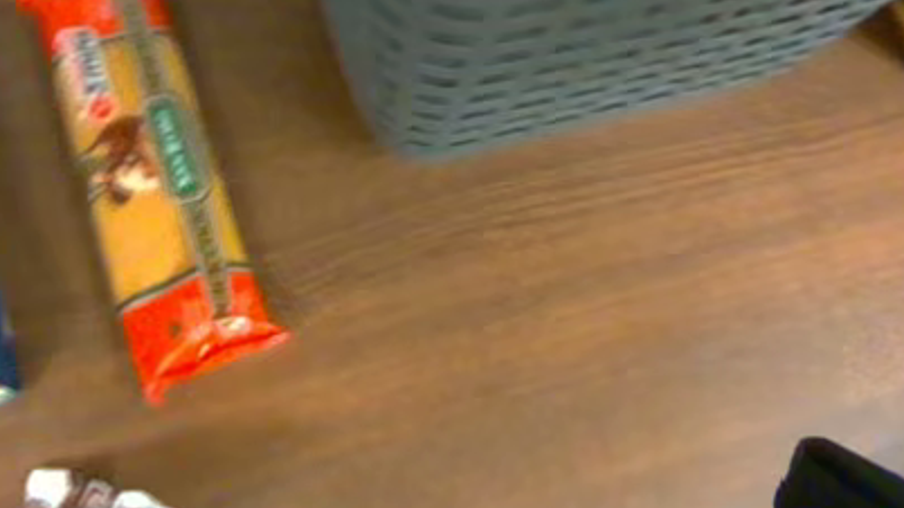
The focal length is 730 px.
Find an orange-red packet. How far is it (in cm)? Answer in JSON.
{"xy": [174, 252], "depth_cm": 44.3}
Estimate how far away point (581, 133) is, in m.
0.55
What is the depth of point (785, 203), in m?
0.55
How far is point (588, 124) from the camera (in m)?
0.53
